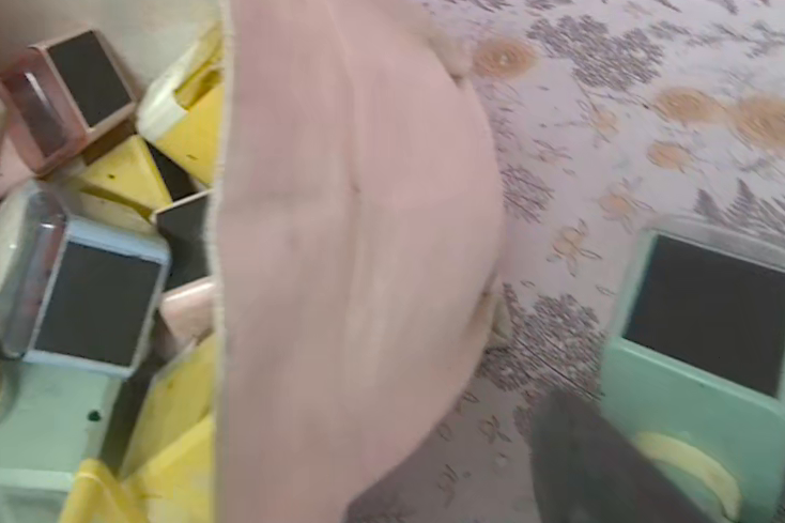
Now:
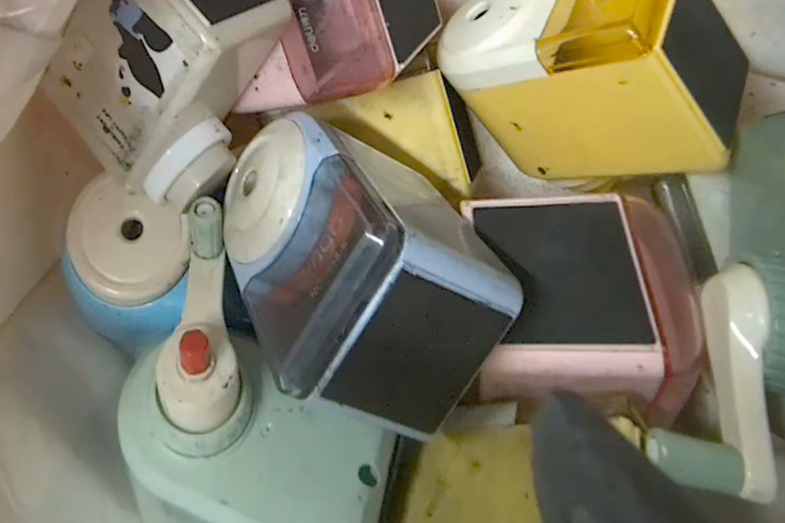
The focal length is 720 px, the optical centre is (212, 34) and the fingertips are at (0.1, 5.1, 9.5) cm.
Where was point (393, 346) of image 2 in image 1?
[77, 299]
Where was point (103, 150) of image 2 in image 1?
out of view
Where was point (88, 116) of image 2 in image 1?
out of view
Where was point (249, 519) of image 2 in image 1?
[7, 469]
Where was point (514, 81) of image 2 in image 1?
[173, 123]
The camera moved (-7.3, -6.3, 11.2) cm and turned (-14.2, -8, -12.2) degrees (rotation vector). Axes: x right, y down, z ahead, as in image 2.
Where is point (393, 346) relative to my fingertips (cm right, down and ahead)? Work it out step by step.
Same point in image 1: (77, 299)
Lens distortion: small
Without the rotation = (77, 299) rotated by (14.2, 8, 12.2) degrees = (152, 86)
Shift in y = 86 - 346 = -260 px
Pixels from centre = 86 - 34 = 52 px
Depth = (focal length * move down - pixels from centre * move ahead) / shift = (720 * (-6.3) - 52 * 11.2) / (-260) = (-4536 - 582.4) / (-260) = -5118.4 / (-260) = 19.7 cm
Right of the camera ≈ 5.0 cm
Down from the camera ≈ 8.0 cm
Offset = (right, down, depth) - fingertips = (5.0, 8.0, 19.7) - (0.1, 5.1, 9.5) = (4.9, 2.9, 10.2) cm
Is that point where the fingertips would close? no
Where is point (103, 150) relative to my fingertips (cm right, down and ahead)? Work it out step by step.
Same point in image 1: out of view, so can't triangulate
Estimated depth ≈ 24.8 cm
Right of the camera ≈ -3.8 cm
Down from the camera ≈ 3.7 cm
Offset = (right, down, depth) - fingertips = (-3.8, 3.7, 24.8) - (0.1, 5.1, 9.5) = (-3.9, -1.4, 15.3) cm
Is that point where the fingertips would close? no
